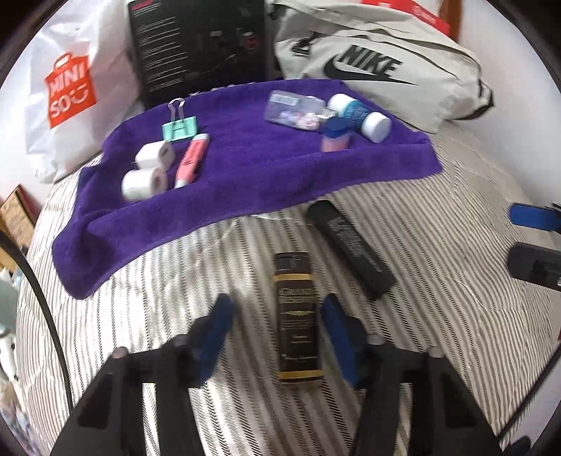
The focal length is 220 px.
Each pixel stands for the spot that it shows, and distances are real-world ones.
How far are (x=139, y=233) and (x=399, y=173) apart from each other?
22.4 centimetres

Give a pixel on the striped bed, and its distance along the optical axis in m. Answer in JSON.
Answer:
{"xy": [438, 281], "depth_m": 0.126}

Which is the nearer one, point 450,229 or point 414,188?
point 450,229

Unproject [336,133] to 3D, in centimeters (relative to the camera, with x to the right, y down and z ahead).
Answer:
(5.2, -9.6, 16.6)

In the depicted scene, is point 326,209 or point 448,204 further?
point 448,204

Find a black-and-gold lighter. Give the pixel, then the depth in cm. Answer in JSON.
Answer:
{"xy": [297, 316], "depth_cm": 11.1}

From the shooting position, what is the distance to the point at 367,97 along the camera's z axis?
10.22 inches

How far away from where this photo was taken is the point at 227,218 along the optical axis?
15.4 cm

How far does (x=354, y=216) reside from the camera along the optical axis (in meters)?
0.157

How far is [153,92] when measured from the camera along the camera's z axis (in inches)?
9.36

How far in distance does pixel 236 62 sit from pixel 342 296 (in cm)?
35.9

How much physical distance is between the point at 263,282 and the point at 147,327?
0.083 meters

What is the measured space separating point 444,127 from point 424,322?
1.365ft

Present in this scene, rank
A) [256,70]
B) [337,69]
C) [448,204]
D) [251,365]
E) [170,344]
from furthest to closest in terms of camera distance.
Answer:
[256,70], [337,69], [448,204], [251,365], [170,344]

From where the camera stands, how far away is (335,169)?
148mm

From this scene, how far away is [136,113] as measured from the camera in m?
0.244

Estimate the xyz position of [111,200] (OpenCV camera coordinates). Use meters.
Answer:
(-0.146, -0.038, 0.146)

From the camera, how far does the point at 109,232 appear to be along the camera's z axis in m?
0.117

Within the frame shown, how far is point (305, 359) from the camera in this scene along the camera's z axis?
0.100 m
